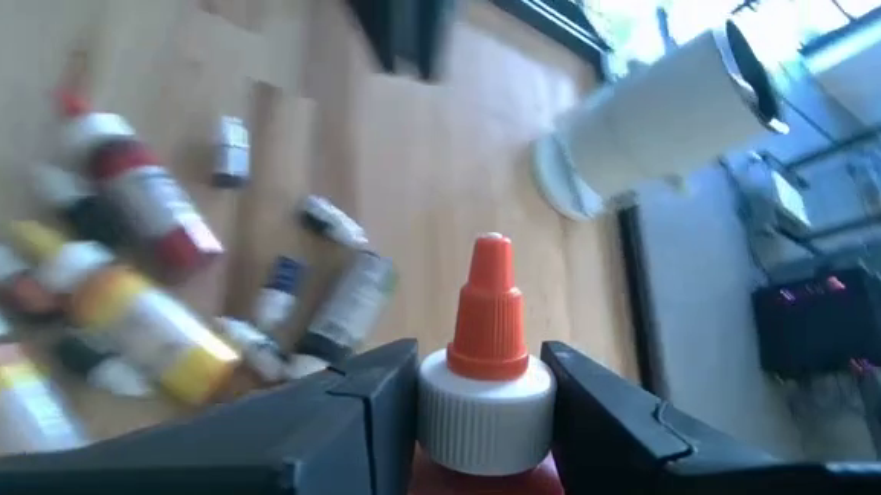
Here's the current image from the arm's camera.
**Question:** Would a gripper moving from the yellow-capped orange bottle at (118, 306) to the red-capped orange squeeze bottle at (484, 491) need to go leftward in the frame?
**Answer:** no

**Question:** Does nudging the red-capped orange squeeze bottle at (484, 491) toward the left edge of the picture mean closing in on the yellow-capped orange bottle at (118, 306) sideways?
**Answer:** yes

